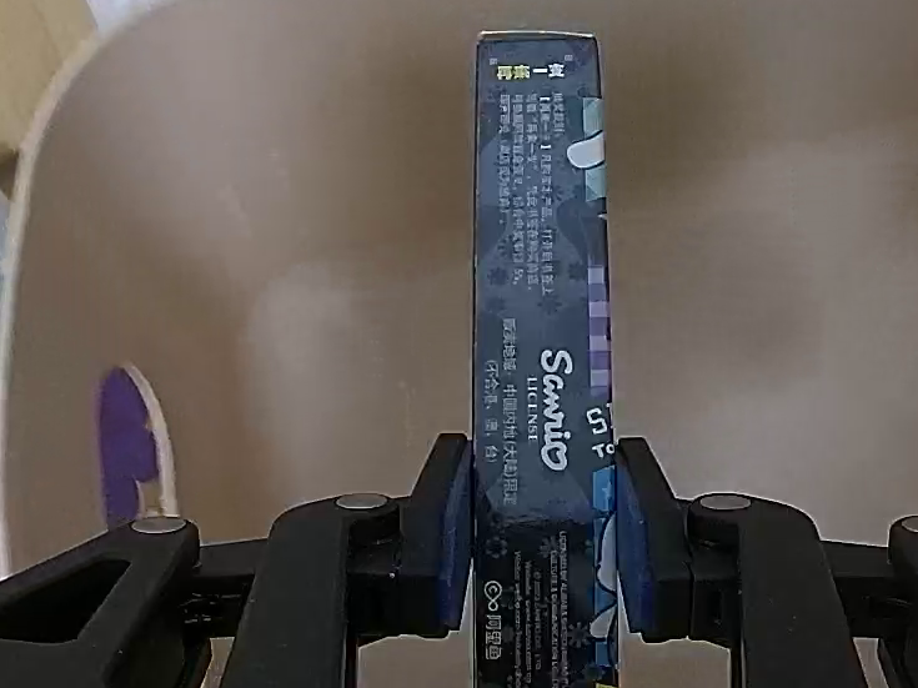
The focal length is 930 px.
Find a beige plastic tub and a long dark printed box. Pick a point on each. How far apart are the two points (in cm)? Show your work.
Beige plastic tub: pixel (891, 65), depth ~ 25.2 cm
Long dark printed box: pixel (543, 562), depth ~ 12.8 cm
Difference across the image ~ 13.9 cm
Depth difference = 25.2 - 12.8 = 12.4 cm
Total distance = sqrt(difference across the image**2 + depth difference**2) = sqrt(13.9**2 + 12.4**2) = 18.6 cm
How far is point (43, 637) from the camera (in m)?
0.076
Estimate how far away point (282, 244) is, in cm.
24.3
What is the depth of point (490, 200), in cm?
14.7
